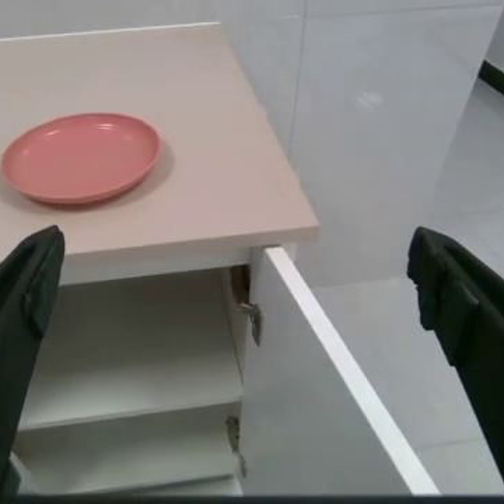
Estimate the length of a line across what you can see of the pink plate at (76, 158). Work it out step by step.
True span ≈ 16.4 cm
Opposite edges: (3, 158), (157, 158)
Span in the image = 157 − 3 = 154 px
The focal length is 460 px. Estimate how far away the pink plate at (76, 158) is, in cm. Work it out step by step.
Distance from the camera = focal length × true span ÷ span in the image = 460 × 16.4 ÷ 154 = 49.0 cm
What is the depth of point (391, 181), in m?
1.192
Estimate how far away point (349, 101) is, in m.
1.004
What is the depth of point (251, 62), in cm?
90.6
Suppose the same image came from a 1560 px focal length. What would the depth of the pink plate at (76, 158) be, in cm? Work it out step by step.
Distance from the camera = focal length × true span ÷ span in the image = 1560 × 16.4 ÷ 154 = 166.1 cm
